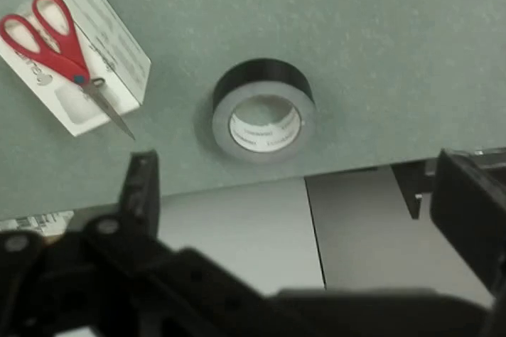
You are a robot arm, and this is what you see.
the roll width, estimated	4.3 inches
